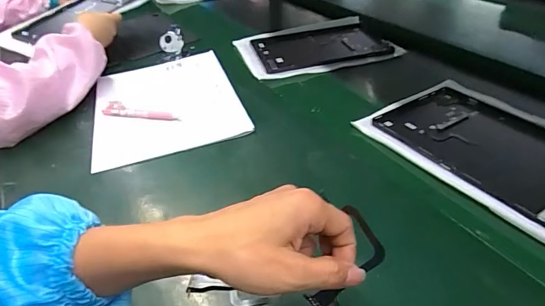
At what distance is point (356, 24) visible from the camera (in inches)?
35.01

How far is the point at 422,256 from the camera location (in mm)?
355

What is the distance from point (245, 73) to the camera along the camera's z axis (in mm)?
705

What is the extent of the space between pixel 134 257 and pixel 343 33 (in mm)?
731

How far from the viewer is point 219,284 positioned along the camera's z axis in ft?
1.115

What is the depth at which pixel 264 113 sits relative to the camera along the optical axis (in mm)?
617

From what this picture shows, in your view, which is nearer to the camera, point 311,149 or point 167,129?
point 311,149

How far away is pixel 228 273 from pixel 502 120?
18.45 inches

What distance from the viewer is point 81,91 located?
0.638m

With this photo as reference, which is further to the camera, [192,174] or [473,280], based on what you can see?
[192,174]

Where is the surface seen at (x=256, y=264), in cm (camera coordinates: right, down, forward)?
(-1.0, 6.5, 23.0)

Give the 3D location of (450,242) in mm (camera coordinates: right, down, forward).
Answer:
(167, 85, 368)

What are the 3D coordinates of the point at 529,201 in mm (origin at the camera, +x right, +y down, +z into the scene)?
(268, 50, 409)

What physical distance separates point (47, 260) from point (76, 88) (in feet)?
1.535

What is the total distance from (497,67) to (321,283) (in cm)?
60.8

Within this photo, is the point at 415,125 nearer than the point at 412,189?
No

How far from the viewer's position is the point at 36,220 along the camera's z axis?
0.241 meters

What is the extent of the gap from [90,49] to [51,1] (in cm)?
48.5

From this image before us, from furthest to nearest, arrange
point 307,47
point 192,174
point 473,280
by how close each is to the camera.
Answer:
1. point 307,47
2. point 192,174
3. point 473,280

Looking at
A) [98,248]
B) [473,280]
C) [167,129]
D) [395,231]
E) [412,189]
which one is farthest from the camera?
[167,129]

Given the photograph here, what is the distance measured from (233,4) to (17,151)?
83.9 centimetres

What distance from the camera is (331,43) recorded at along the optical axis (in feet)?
2.581

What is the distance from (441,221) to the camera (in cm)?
39.1
